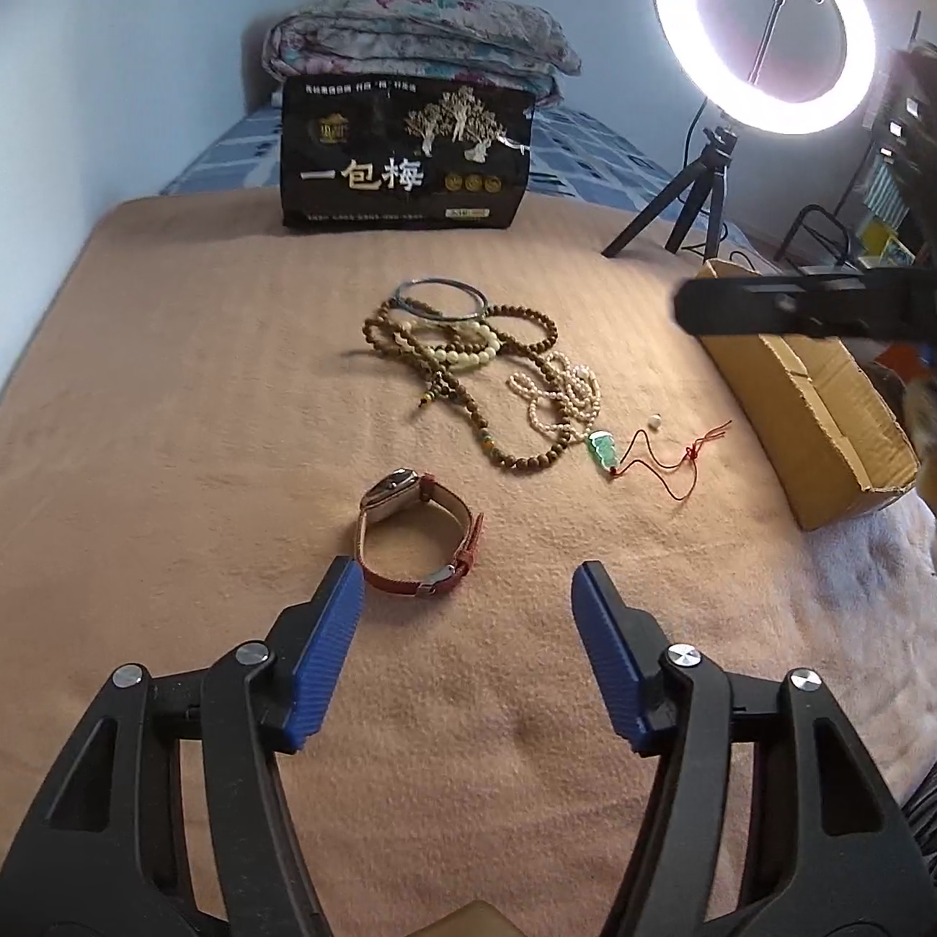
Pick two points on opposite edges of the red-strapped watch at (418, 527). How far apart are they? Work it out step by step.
Real span ≈ 5.9 cm
Edges: (403, 594), (430, 474)
Span in pixels = sqrt((430 - 403)^2 + (594 - 474)^2) = 123 px
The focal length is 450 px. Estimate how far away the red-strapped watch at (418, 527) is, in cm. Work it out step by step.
Distance from the camera = focal length * real span / span in pixels = 450 * 5.9 / 123 = 21.6 cm
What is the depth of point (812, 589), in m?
0.230
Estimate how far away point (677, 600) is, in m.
0.216
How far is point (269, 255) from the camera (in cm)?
33.2
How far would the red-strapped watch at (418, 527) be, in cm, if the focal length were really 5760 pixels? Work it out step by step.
Distance from the camera = focal length * real span / span in pixels = 5760 * 5.9 / 123 = 276.3 cm
